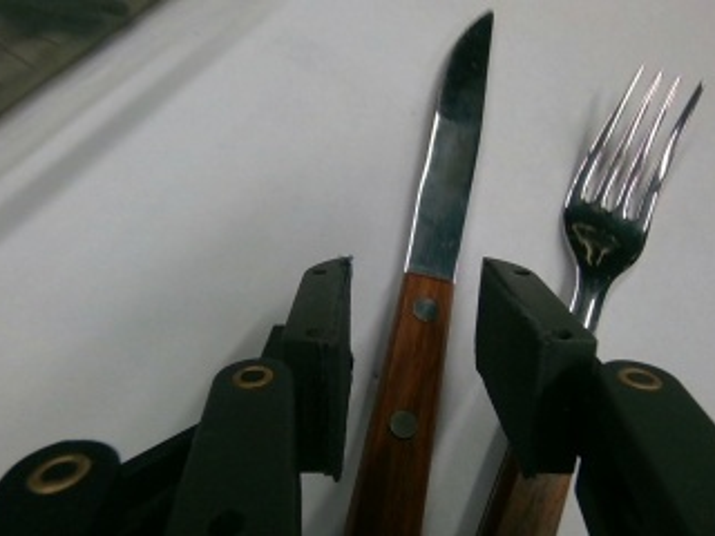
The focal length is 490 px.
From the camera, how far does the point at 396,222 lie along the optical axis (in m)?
0.135

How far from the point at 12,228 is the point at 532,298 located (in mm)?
135

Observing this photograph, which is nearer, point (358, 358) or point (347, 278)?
point (347, 278)

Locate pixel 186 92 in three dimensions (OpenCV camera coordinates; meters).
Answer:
(-0.054, -0.055, 0.155)

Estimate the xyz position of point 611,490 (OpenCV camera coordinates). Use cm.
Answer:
(3.3, 2.9, 6.2)

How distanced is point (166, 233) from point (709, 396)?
144 mm

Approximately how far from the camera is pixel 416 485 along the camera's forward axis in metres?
0.104

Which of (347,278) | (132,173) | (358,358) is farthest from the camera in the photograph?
(132,173)

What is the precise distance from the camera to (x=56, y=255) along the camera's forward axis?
0.130 metres

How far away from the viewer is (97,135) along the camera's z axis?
5.80 inches

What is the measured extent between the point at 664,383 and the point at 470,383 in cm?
5.4

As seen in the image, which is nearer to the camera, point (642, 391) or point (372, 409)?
point (642, 391)

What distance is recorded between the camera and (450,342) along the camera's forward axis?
121 mm

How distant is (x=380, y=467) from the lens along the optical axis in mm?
105

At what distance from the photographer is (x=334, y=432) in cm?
7.7

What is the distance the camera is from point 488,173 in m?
0.142

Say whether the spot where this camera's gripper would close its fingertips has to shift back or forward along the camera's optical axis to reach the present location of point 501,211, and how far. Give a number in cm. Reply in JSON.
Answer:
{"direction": "forward", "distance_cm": 2.3}

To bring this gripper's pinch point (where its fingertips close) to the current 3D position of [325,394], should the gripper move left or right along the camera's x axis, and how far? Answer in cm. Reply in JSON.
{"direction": "left", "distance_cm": 1.8}

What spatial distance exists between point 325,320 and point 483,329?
3.3cm

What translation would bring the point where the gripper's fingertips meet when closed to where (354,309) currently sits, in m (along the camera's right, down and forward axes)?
(-0.014, 0.003, 0.011)

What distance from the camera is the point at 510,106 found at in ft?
0.503

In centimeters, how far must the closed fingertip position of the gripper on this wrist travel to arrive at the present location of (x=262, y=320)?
3.8

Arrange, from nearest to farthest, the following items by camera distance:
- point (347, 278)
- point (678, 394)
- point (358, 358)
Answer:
point (678, 394)
point (347, 278)
point (358, 358)

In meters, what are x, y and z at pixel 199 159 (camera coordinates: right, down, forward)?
(-0.046, -0.032, 0.144)

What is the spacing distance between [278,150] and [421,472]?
0.097m

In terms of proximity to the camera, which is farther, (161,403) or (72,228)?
(72,228)

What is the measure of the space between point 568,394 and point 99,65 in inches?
6.61
